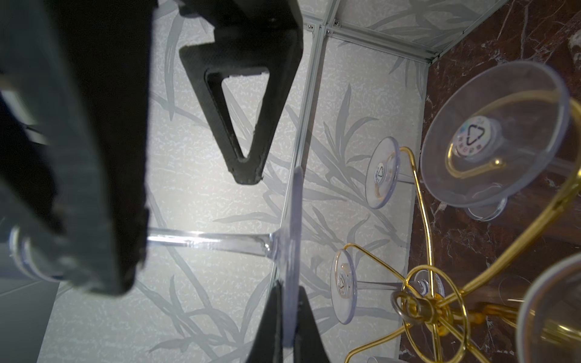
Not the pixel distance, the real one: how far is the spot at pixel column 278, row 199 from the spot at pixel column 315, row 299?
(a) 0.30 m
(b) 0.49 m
(a)
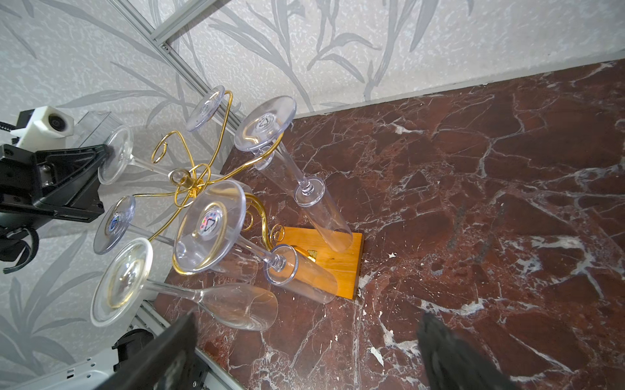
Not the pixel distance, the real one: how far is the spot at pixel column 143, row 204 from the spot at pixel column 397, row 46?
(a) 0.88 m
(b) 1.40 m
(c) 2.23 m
(a)
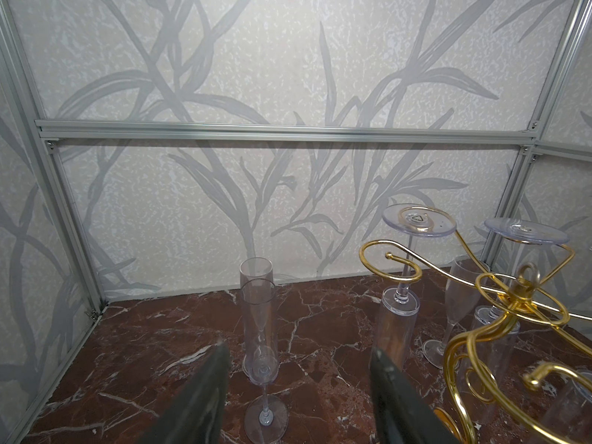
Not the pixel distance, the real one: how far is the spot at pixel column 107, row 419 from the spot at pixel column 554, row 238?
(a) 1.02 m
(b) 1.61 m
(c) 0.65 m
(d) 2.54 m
(c)
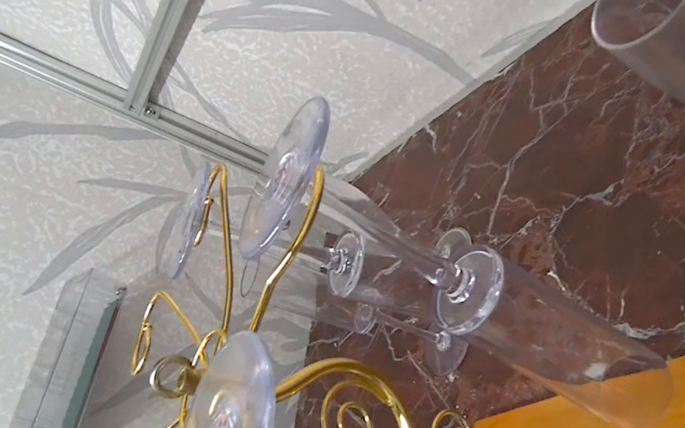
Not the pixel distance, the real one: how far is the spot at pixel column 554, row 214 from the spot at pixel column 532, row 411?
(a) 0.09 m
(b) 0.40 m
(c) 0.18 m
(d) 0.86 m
(c)
